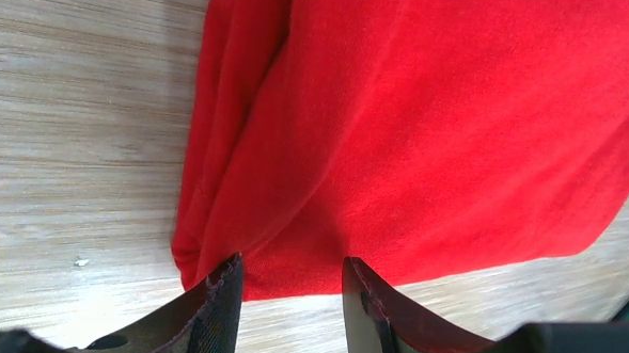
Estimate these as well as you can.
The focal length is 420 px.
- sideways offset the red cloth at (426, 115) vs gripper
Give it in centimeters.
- Right 4.5cm
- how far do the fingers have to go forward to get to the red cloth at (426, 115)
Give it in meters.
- About 0.033m
